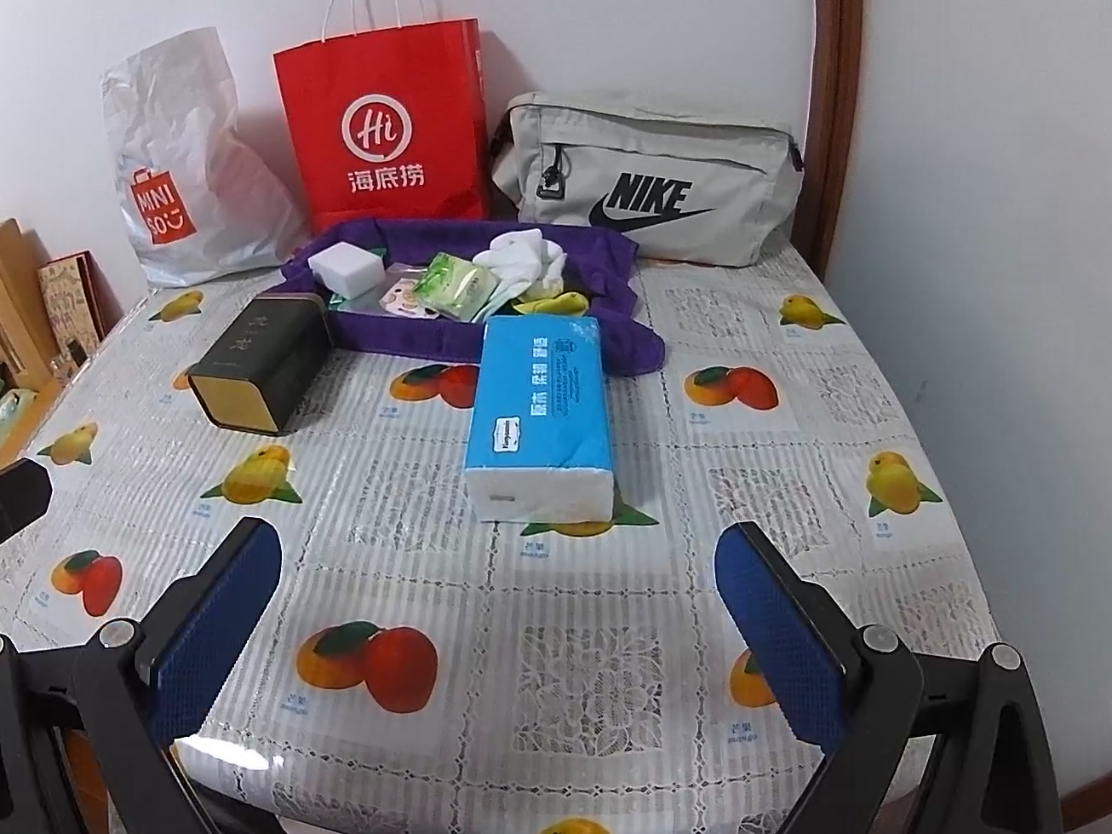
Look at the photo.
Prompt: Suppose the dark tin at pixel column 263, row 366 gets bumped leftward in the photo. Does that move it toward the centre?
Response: No.

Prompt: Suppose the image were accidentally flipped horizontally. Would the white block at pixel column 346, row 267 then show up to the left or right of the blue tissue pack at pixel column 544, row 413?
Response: Right.

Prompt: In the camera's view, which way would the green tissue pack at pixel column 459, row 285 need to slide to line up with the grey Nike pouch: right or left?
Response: Right.

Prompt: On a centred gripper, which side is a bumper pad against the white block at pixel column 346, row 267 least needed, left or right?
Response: Right.

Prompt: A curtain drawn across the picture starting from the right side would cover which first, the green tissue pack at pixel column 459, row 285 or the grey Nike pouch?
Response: The grey Nike pouch.

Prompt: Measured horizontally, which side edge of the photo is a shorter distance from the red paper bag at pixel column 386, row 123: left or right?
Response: Left.

